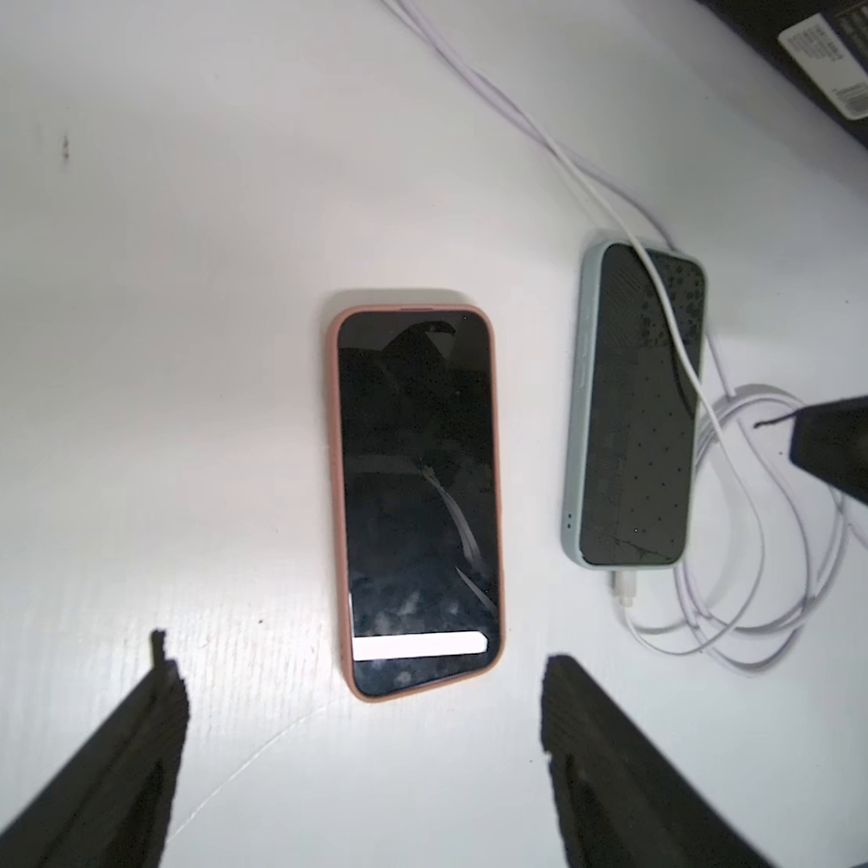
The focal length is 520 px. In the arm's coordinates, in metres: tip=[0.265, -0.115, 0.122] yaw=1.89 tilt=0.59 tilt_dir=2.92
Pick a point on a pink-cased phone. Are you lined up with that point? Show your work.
Pink-cased phone: pixel (414, 501)
Going straight down, the gripper lands at: (272, 539)
Gap right in the picture ~ 0.058 m
Gap up in the picture ~ 0.012 m
Picture right, in the arm's axes = (cos(yaw), sin(yaw)) = (cos(1.89), sin(1.89)) = (-0.314, 0.949)
Picture up, in the arm's axes = (-sin(yaw), cos(yaw)) = (-0.949, -0.314)
Move = gap right * picture right + gap up * picture up = 0.058 * (-0.314, 0.949) + 0.012 * (-0.949, -0.314) = (-0.030, 0.051) m
Target = tip + move = (0.265, -0.115) + (-0.030, 0.051) = (0.235, -0.064) m
Distance to move = sqrt((-0.030)**2 + 0.051**2) = 0.059 m
Lined up (within 0.02 m)? 0.059 >= 0.02, so no
